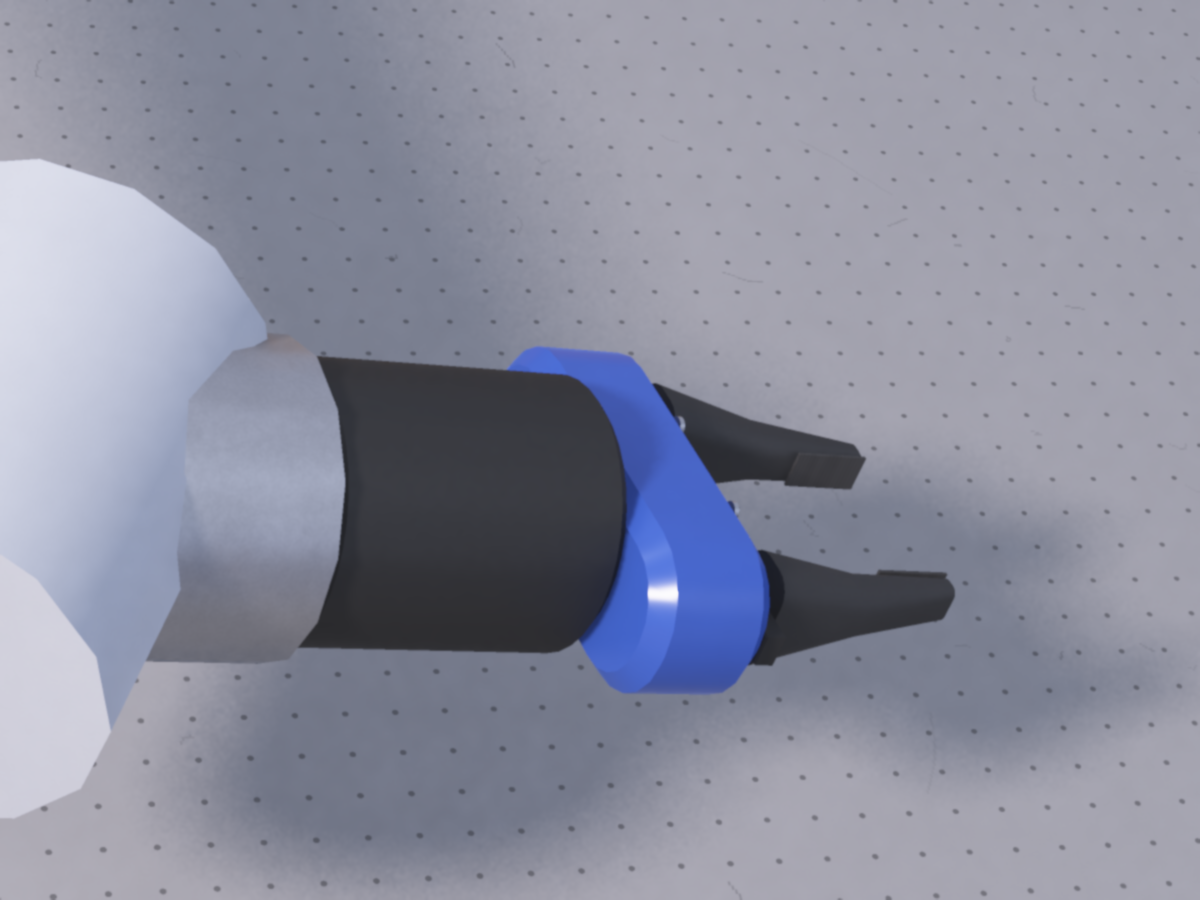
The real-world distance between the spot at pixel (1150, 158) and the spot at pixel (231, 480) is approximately 21.8 inches.
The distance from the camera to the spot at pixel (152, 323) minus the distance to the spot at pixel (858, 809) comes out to -8.8 inches.
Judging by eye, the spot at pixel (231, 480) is 26.6 inches from the camera.
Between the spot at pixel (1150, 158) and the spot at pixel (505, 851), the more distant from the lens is the spot at pixel (1150, 158).
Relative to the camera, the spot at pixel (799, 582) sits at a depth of 29.6 inches.
